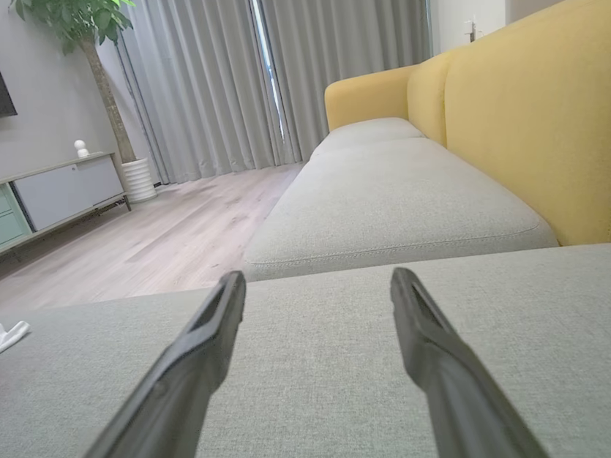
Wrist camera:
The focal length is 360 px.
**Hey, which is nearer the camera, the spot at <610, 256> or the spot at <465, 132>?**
the spot at <610, 256>

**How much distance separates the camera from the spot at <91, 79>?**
3.25m

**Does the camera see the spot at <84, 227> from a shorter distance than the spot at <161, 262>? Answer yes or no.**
no

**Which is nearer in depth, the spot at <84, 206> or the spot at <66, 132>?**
the spot at <84, 206>

